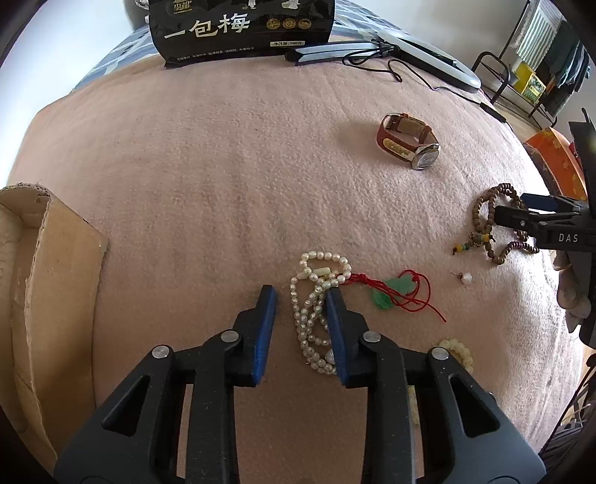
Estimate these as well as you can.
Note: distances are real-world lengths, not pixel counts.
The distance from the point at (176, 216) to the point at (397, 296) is 14.8 centimeters.
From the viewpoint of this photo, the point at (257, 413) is 9.4 centimeters away.
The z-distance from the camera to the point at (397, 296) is 12.6 centimeters.
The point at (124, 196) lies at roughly 13.8 centimeters from the camera.
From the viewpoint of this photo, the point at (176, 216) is 13.5 centimeters away.
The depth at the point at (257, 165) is 15.7 centimeters.
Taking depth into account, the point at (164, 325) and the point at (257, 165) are 12.2 centimeters apart.
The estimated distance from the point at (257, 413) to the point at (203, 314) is 6.3 centimeters.
